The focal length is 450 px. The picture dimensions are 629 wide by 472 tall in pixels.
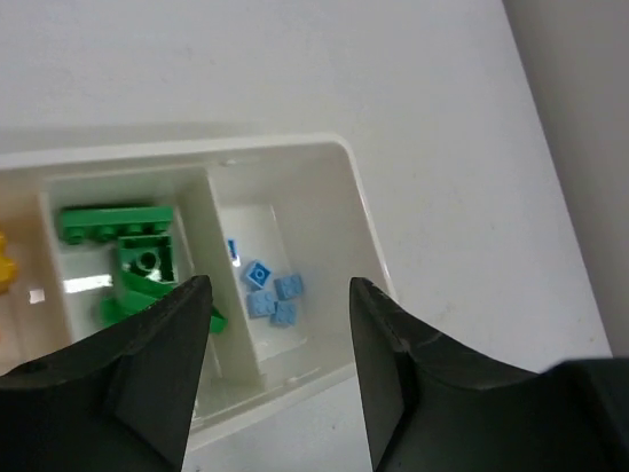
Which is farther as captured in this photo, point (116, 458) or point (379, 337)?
point (379, 337)

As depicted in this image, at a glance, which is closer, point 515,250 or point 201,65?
point 201,65

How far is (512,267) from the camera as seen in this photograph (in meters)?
0.531

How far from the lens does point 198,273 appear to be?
306 millimetres

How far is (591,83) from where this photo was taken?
2.044 ft

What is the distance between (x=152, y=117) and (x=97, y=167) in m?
0.122

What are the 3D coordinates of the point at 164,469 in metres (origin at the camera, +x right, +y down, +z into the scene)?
(-0.033, 0.051, 0.097)

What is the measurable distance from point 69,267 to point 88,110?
0.112m

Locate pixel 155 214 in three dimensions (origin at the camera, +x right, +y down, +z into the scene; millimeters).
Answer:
(-100, -13, 277)

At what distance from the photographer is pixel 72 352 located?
8.3 centimetres

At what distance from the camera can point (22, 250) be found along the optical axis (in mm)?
258

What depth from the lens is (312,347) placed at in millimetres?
348

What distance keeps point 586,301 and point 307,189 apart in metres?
0.482

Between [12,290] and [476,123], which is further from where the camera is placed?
[476,123]

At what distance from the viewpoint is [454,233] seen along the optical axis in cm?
48.7

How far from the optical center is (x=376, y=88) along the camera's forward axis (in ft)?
1.557

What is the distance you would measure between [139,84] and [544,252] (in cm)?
51.2
